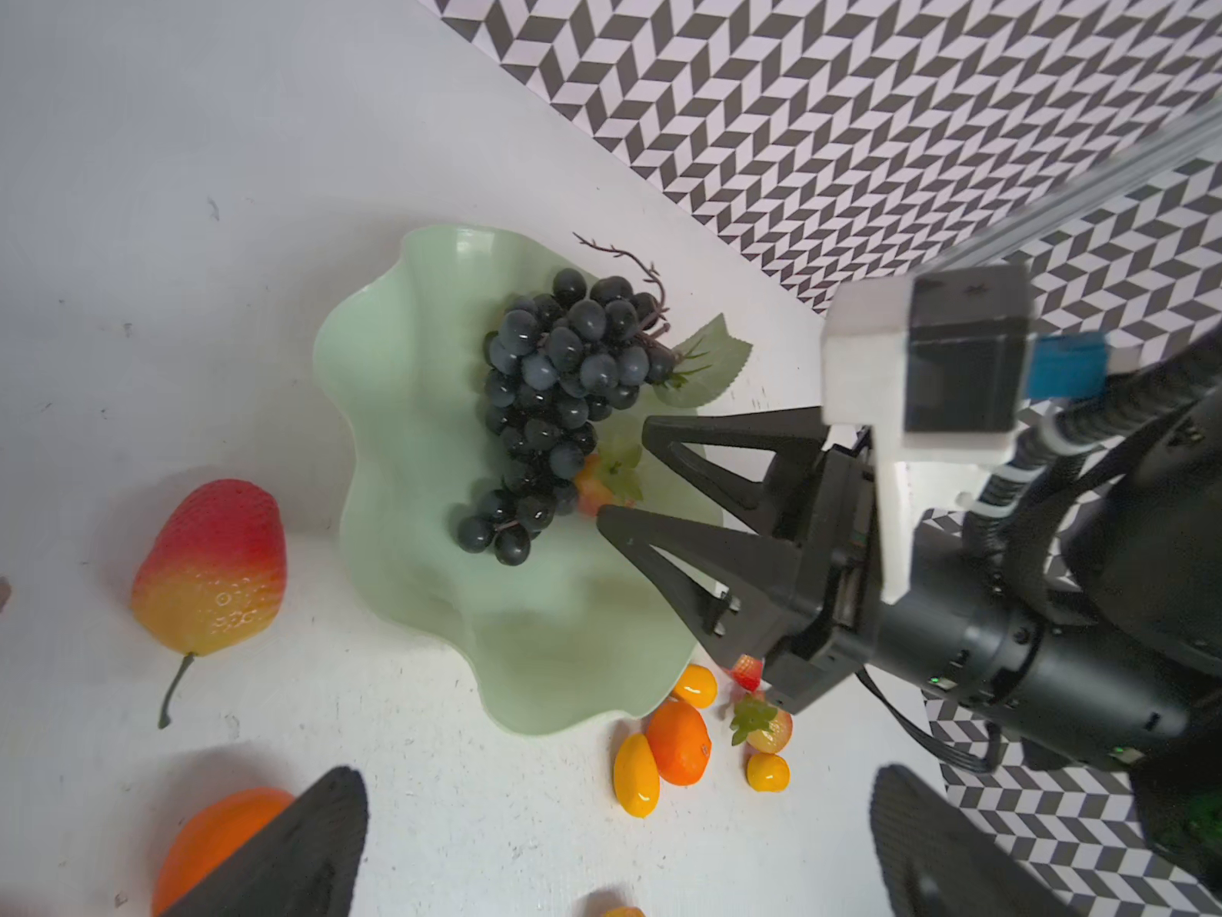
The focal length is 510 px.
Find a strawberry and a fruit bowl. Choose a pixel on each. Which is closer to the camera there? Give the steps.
Strawberry: at (209, 578), depth ~ 16.3 cm
Fruit bowl: at (574, 642), depth ~ 26.1 cm
Comparison: 16.3 < 26.1
Closer: strawberry
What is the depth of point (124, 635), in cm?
16.6
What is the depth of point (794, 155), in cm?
52.6
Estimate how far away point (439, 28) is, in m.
0.361
